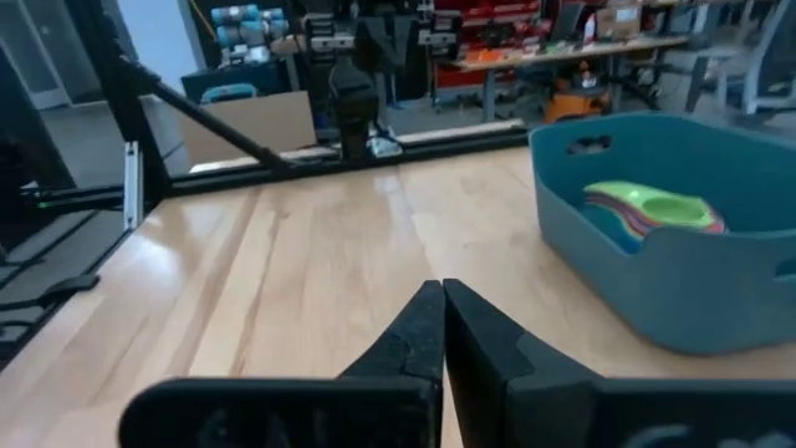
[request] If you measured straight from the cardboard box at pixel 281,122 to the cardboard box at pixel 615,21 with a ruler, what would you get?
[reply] From the cardboard box at pixel 281,122 to the cardboard box at pixel 615,21 it is 2983 millimeters.
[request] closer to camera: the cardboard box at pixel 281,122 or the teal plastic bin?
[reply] Comparing the cardboard box at pixel 281,122 with the teal plastic bin, the nearer to the camera is the teal plastic bin.
